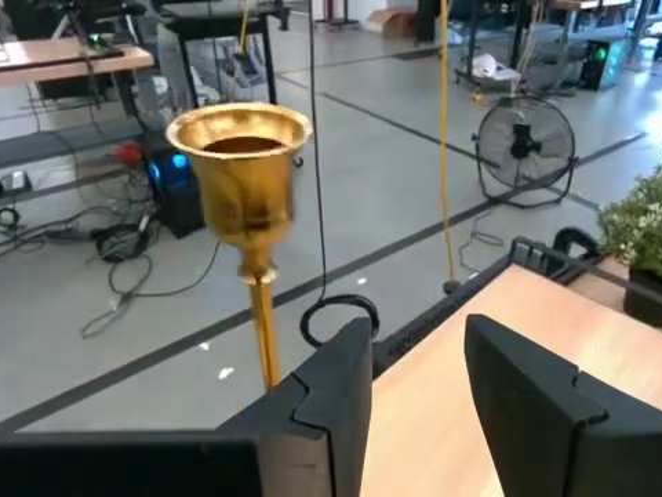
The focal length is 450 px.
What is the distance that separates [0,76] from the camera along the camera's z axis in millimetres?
1970

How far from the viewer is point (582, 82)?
461.4cm

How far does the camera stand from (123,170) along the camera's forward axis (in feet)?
8.132

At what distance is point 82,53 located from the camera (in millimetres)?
2223

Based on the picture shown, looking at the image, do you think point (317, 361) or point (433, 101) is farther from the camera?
point (433, 101)

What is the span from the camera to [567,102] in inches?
168.21

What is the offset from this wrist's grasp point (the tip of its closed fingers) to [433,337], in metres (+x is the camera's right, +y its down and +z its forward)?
(0.069, 0.056, 0.270)

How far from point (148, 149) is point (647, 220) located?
2.179 m

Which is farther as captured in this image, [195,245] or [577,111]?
[577,111]

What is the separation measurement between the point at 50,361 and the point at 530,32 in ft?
16.453

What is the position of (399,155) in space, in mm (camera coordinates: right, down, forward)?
(520, -702, 3346)

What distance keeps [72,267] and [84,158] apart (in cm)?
61.8

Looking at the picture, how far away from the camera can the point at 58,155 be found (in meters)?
2.218

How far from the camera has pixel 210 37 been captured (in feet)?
8.620

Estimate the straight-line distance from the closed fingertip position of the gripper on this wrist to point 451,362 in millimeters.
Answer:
269

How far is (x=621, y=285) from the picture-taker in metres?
0.563

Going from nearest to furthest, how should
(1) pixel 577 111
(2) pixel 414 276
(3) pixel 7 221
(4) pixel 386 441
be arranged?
1. (4) pixel 386 441
2. (2) pixel 414 276
3. (3) pixel 7 221
4. (1) pixel 577 111

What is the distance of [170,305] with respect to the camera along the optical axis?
6.681 ft

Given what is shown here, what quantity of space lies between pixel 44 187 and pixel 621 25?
5.613 metres

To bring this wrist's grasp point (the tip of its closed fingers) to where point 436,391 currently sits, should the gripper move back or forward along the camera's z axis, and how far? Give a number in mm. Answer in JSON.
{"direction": "forward", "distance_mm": 224}

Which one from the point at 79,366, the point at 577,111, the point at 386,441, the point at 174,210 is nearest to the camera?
the point at 386,441

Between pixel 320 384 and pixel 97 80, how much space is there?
283.6cm

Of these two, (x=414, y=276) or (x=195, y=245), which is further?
(x=195, y=245)

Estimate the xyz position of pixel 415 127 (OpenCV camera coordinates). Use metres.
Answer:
(0.725, -1.024, 3.751)

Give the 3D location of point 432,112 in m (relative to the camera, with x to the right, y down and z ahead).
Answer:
(0.934, -1.246, 4.036)

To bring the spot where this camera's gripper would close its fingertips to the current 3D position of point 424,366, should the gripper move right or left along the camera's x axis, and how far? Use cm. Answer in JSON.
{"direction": "right", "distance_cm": 5.5}

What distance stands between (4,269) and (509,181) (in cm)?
275.1
